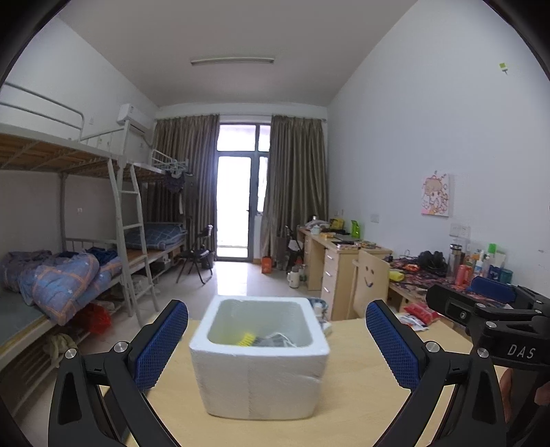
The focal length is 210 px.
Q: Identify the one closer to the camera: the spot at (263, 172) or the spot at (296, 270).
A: the spot at (296, 270)
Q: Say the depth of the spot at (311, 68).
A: 7.6 feet
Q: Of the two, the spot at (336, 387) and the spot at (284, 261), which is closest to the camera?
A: the spot at (336, 387)
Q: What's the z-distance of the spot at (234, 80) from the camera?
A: 8.8 feet
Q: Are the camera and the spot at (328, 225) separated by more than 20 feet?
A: no
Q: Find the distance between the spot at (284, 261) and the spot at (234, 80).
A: 10.3 feet
